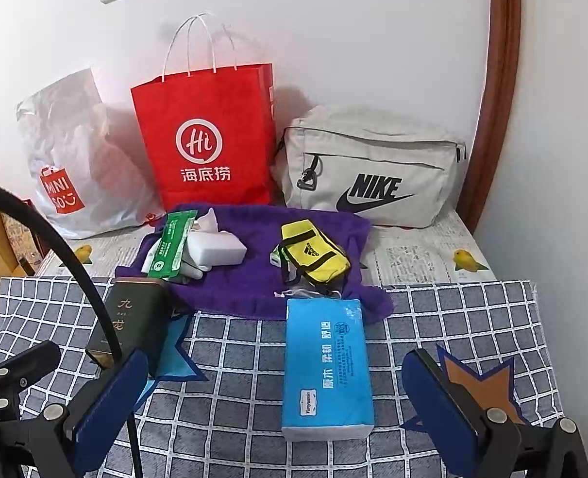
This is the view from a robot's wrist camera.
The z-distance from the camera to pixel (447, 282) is 0.44m.
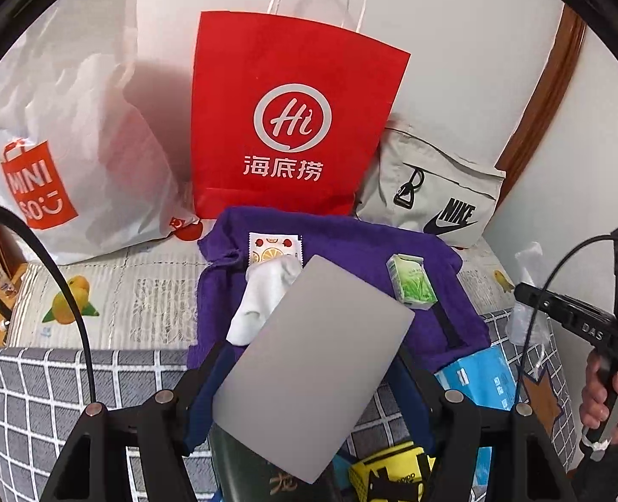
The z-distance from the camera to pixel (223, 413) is 0.08m.
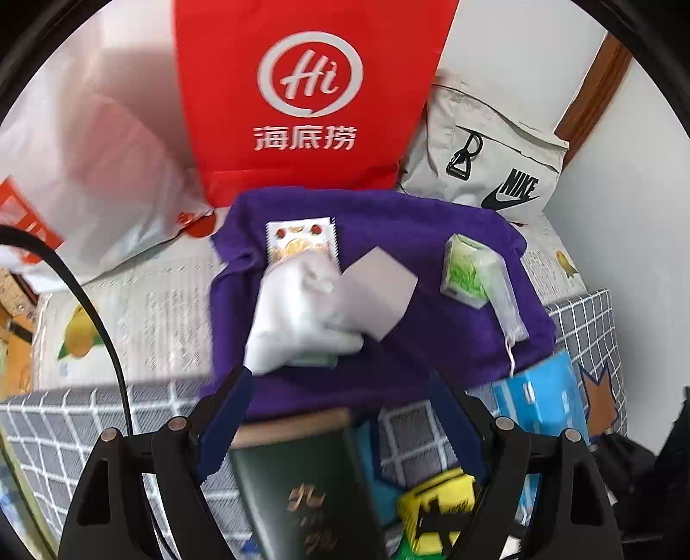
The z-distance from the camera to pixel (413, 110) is 0.20m.
